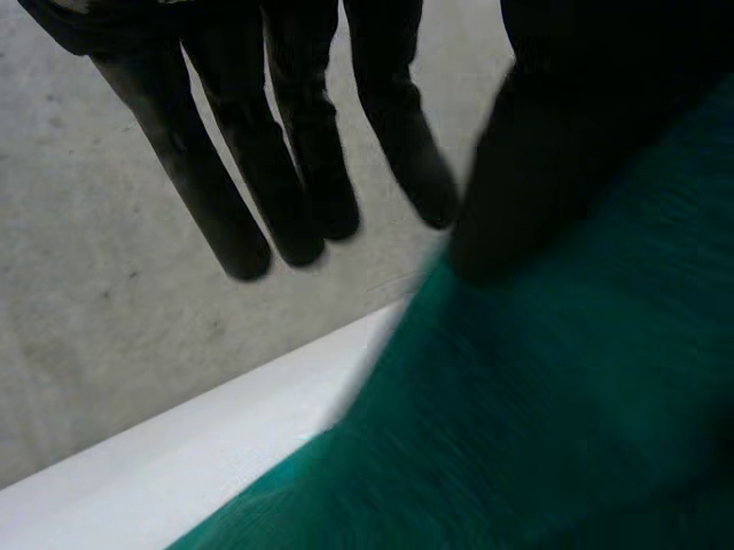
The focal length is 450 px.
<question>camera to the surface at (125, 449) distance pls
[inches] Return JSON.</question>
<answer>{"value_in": 16.7}</answer>
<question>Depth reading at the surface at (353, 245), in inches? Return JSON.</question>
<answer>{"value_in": 31.3}</answer>
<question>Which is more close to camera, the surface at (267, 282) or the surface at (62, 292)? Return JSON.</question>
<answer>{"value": "surface at (62, 292)"}</answer>
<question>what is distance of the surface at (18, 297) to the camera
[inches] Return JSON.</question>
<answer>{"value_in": 17.8}</answer>
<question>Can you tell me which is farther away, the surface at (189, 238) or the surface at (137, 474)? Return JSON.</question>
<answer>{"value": "surface at (189, 238)"}</answer>
